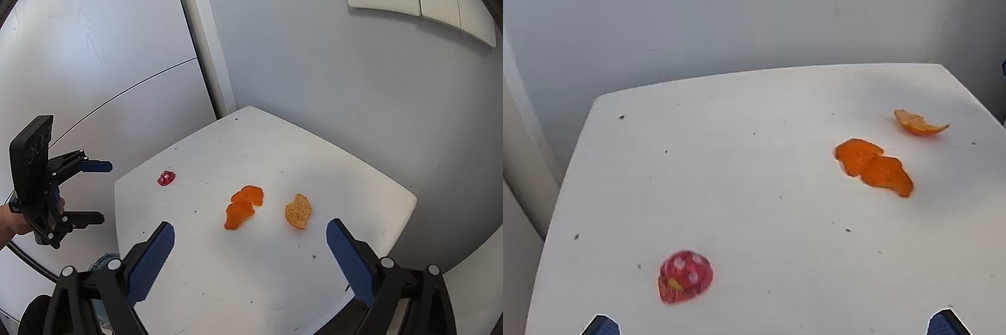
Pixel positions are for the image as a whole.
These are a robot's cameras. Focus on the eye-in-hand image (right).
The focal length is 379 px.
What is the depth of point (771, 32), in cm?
34.1
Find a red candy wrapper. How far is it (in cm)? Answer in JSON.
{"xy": [684, 277], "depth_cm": 19.4}
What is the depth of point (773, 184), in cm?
24.9
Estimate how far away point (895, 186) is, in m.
0.243
